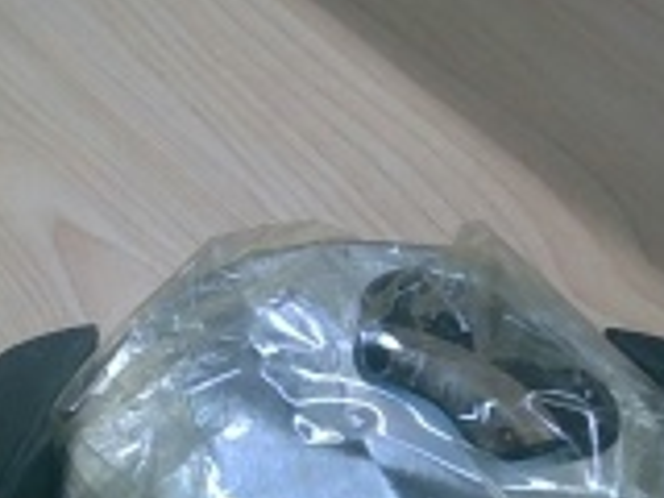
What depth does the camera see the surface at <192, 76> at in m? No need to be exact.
0.33 metres
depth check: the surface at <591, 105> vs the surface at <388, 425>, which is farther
the surface at <591, 105>
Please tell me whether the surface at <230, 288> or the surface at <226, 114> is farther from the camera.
the surface at <226, 114>
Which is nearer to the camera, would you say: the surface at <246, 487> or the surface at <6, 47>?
the surface at <246, 487>
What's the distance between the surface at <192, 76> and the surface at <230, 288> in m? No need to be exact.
0.25 metres
